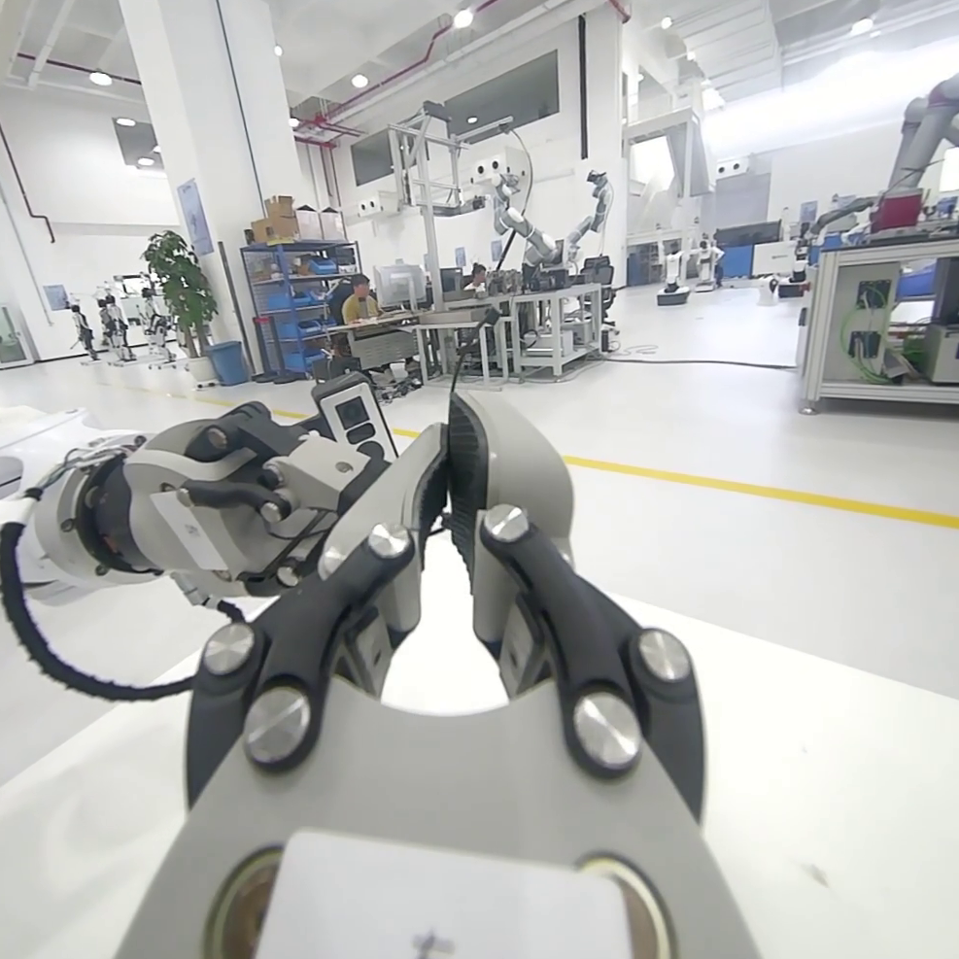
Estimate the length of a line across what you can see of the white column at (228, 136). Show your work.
True size ≈ 122.1 cm
Edge pixels: (162, 154), (287, 121)
Apparent size = √((287 - 162)² + (154 - 121)²) = 129 px
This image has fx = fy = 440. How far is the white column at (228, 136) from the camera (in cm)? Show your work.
Depth = focal length × true size / apparent size = 440 × 122.1 / 129 = 416.5 cm
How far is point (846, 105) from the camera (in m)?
5.214
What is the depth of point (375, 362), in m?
3.993
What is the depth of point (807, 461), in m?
2.059
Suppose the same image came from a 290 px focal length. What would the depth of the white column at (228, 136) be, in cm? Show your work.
Depth = focal length × true size / apparent size = 290 × 122.1 / 129 = 274.5 cm
